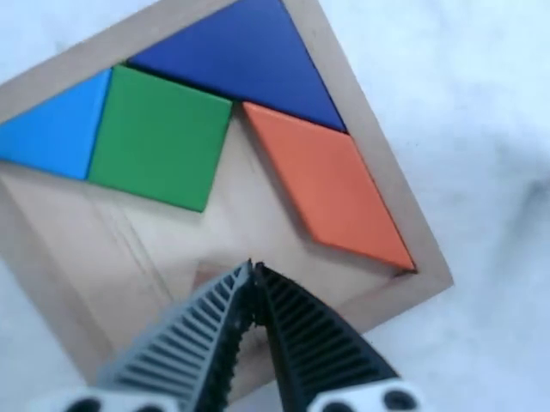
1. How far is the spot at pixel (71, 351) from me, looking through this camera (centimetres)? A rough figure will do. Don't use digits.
twelve centimetres
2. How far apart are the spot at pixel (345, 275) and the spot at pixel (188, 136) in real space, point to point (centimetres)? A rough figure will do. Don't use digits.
seven centimetres
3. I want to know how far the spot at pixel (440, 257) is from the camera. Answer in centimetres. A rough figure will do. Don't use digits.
thirteen centimetres
